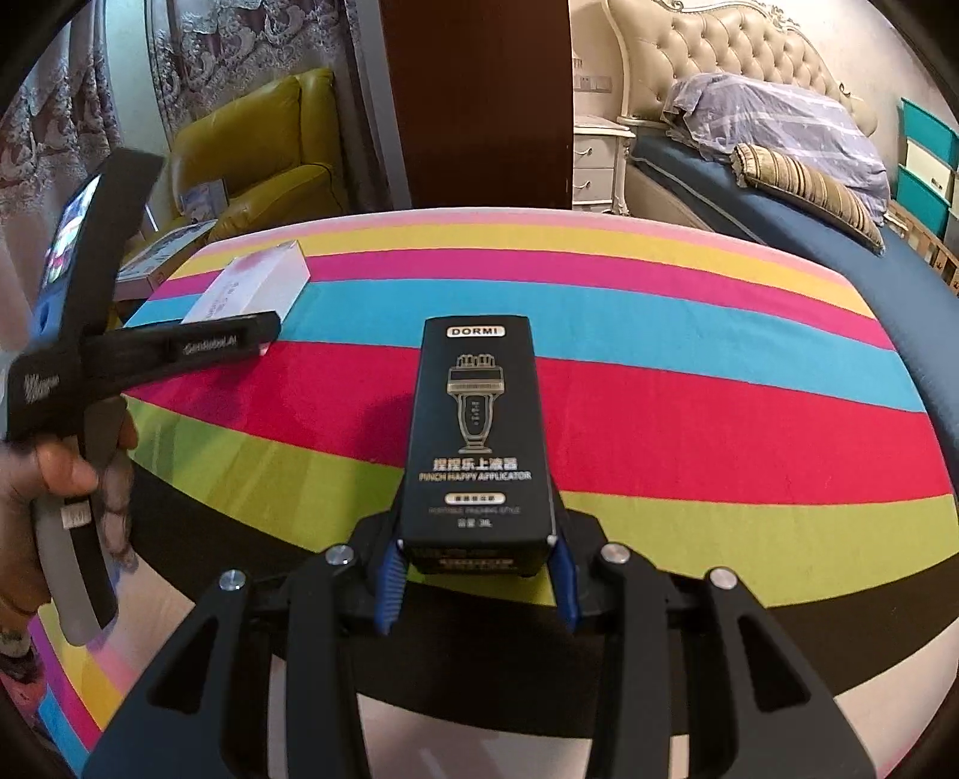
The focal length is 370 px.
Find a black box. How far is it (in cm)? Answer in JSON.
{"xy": [478, 493], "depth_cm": 9.0}
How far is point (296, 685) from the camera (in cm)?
4.0
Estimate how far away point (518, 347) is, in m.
0.12
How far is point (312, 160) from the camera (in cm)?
106.8
